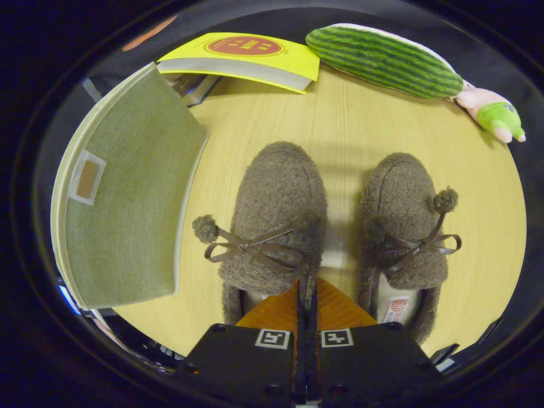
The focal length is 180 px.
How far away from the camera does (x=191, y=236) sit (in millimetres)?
214

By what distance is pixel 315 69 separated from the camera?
0.212 m

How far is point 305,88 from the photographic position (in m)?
0.247

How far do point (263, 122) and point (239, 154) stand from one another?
67mm

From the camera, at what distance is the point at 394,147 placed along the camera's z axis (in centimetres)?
18.3

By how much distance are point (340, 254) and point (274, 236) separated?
0.083 metres

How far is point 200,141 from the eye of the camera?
0.234 metres

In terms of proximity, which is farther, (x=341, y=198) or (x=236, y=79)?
(x=236, y=79)

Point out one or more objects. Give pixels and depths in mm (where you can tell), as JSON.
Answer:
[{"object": "yellow book", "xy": [246, 56]}, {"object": "light wooden table", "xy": [345, 130], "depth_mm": 203}, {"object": "striped green plush toy", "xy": [385, 59]}, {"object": "storage box", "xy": [130, 204]}]

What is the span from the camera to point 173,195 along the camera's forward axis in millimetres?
206

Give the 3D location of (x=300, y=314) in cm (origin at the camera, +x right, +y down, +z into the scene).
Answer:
(1.3, 7.3, 8.5)

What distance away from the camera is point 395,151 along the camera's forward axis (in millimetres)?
181

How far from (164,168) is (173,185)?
30 millimetres

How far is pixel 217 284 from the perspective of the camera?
0.623ft

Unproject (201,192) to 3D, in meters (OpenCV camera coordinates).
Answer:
(-0.090, -0.016, 0.218)

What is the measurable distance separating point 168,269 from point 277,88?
0.362m

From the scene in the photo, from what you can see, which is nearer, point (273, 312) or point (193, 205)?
point (273, 312)
